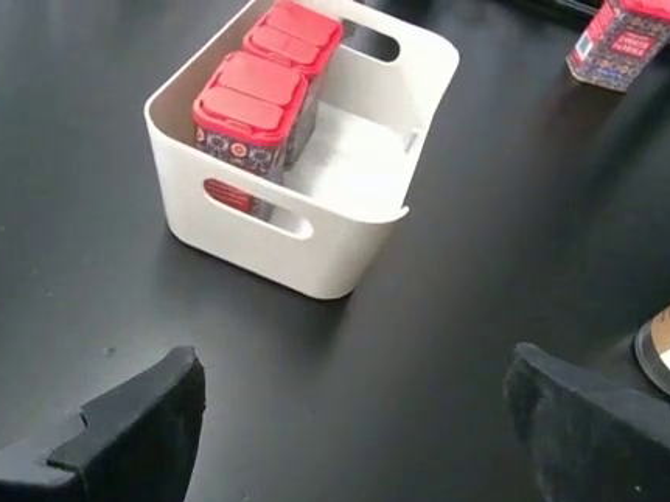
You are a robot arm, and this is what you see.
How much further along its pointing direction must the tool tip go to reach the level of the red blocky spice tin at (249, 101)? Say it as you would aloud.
Seventeen centimetres

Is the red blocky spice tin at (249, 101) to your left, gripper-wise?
Yes

